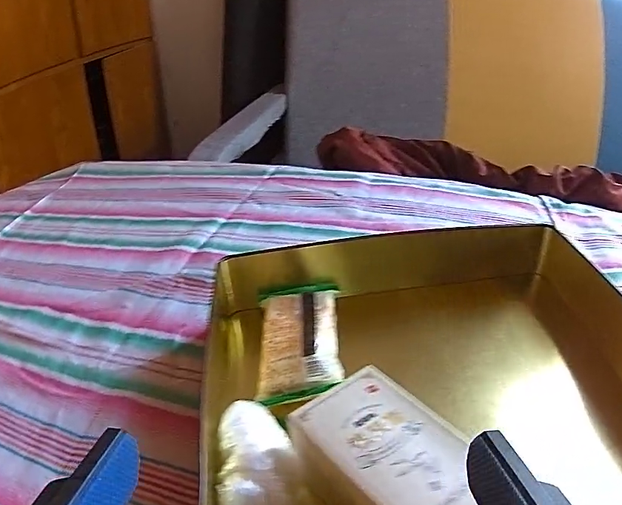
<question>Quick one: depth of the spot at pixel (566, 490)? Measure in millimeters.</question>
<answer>It's roughly 200 mm from the lens.</answer>
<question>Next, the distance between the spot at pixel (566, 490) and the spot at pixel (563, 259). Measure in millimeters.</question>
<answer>Somewhere around 190 mm.</answer>
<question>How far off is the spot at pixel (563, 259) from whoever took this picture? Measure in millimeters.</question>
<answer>The spot at pixel (563, 259) sits about 328 mm away.</answer>
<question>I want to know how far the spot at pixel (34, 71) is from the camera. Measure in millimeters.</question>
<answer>About 830 mm.</answer>
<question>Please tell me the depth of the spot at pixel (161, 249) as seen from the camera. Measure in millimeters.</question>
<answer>The camera is 444 mm from the spot at pixel (161, 249).</answer>
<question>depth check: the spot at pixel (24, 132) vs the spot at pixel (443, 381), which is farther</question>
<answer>the spot at pixel (24, 132)</answer>
